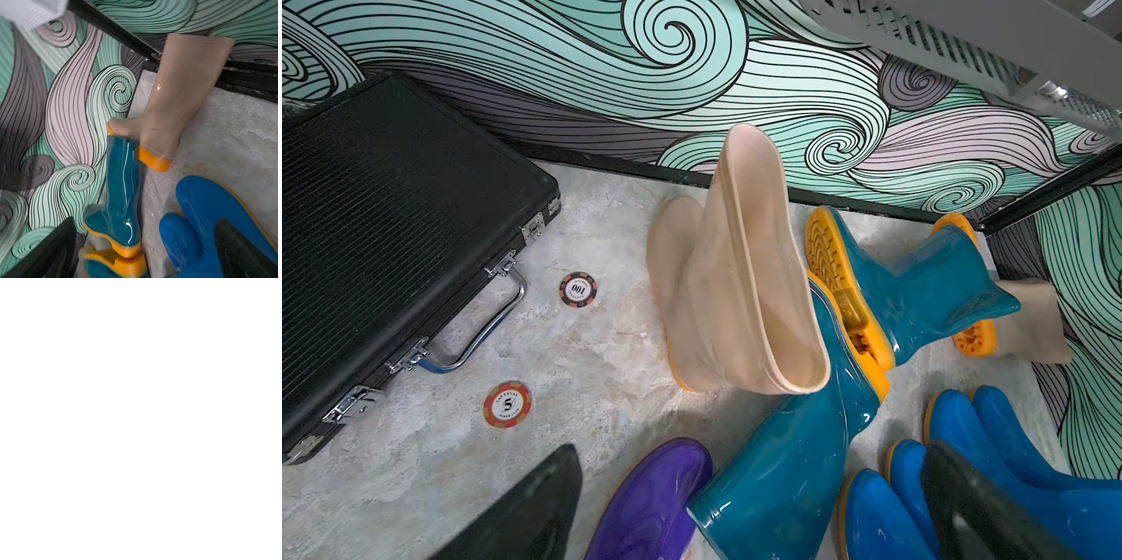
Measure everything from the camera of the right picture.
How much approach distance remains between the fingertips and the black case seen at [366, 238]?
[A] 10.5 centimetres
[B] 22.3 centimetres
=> B
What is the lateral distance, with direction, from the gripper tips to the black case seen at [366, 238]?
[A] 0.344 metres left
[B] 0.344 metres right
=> A
